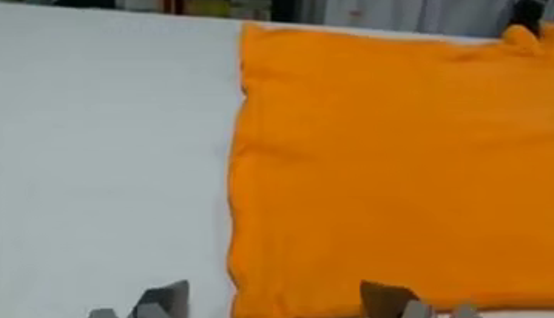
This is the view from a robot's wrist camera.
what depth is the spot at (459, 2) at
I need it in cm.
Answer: 195.2 centimeters, roughly.
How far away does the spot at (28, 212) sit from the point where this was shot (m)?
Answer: Looks like 0.273 meters.
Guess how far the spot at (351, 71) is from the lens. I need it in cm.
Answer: Somewhere near 50.1 centimeters.
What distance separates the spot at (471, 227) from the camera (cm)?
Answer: Somewhere near 29.4 centimeters.
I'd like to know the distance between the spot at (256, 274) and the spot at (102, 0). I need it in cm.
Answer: Close to 185.6 centimeters.
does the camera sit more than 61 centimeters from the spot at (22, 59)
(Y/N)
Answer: N
